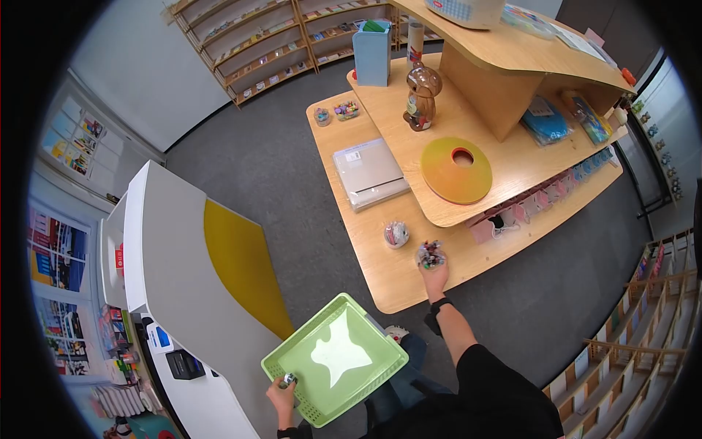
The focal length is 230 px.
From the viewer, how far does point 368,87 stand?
585mm

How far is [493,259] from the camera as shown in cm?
73.9

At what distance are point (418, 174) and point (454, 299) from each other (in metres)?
1.036

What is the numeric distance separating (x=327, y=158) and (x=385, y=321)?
0.962 m

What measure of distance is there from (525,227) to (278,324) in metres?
1.579

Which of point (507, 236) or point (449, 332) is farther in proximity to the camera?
point (507, 236)

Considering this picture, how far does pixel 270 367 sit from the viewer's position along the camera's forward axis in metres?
0.513

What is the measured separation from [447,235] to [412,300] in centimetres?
25.7

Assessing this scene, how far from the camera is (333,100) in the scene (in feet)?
3.070

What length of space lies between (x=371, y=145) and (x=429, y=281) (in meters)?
0.521

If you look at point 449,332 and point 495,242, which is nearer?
point 449,332

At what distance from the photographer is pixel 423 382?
1.866 feet

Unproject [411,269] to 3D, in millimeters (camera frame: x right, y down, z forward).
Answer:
(139, 136, 748)

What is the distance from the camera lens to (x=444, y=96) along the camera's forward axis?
1.833ft

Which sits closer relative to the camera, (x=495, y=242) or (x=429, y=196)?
(x=429, y=196)

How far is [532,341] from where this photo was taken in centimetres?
113.2

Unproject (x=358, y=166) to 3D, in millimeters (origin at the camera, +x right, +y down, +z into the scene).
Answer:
(-43, -228, 791)

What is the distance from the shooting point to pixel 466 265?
731mm

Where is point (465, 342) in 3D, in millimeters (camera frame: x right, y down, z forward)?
(183, 216, 364)

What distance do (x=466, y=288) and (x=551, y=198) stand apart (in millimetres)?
803

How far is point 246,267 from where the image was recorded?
1.023 metres
